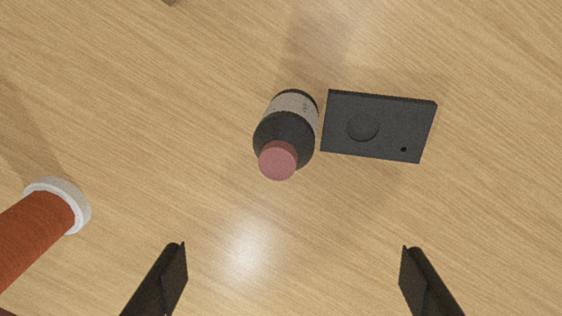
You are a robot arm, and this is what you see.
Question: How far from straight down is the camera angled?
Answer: 29°

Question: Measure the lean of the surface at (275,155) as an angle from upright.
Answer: 90°

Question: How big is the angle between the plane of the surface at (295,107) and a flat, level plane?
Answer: 90°

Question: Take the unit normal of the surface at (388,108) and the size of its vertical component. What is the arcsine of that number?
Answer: 90°

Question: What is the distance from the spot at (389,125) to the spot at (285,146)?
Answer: 13cm

